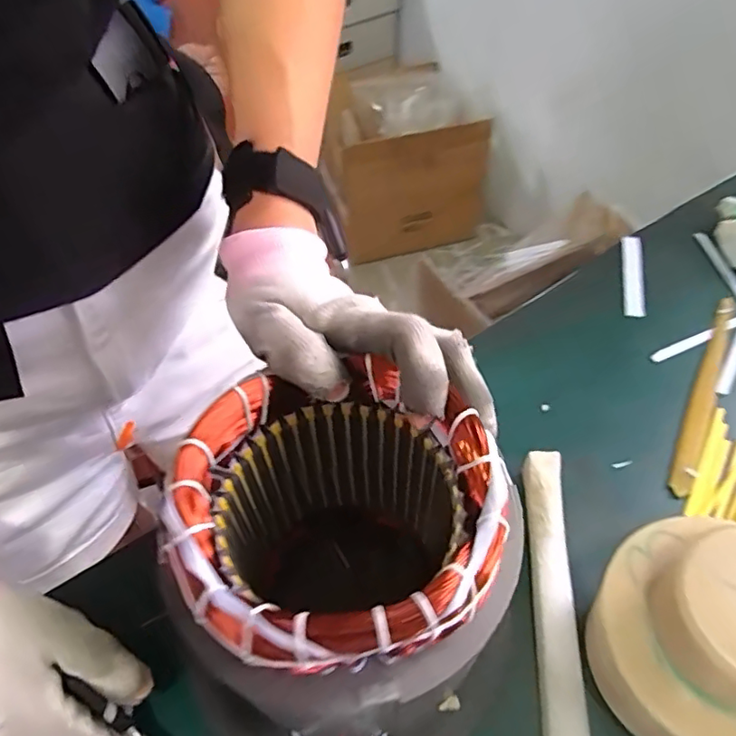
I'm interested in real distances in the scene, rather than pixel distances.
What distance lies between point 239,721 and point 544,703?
0.168 meters

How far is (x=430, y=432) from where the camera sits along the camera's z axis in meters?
0.269

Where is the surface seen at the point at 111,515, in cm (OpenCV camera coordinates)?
(-21.9, 12.6, 48.5)

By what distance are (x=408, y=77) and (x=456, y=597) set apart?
1.483 metres

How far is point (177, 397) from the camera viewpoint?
1.462ft

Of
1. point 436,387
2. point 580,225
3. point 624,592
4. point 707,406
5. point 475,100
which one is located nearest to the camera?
point 436,387

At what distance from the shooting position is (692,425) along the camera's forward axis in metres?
0.436

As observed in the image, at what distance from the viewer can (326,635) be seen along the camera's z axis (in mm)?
189

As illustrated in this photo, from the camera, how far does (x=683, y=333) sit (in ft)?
1.641

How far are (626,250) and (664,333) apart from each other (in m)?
0.103

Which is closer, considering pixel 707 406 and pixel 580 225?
pixel 707 406

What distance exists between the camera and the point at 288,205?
1.001 ft

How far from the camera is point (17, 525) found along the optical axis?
412 millimetres

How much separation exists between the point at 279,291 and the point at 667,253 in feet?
1.506

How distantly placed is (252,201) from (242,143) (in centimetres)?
3.4

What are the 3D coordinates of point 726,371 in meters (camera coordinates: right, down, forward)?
(0.291, 0.003, 0.466)

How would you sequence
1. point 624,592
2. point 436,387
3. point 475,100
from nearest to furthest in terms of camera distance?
point 436,387 < point 624,592 < point 475,100

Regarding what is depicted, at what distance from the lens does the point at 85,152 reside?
29.8cm

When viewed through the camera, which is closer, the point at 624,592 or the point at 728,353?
the point at 624,592

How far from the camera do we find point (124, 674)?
28.3 centimetres

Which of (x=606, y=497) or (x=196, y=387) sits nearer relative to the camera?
(x=606, y=497)

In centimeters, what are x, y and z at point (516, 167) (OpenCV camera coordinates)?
(40.6, -54.5, 159.2)

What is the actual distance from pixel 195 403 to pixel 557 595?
29.8 cm
